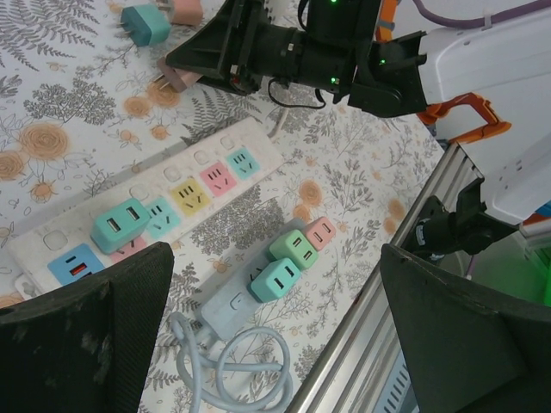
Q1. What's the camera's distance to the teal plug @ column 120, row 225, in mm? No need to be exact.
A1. 272

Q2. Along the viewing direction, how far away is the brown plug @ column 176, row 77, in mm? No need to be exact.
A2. 416

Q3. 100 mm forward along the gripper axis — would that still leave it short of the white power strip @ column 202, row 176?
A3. yes

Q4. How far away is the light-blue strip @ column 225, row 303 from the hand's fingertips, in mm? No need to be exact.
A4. 217

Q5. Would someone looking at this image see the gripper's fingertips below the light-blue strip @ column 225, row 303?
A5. no

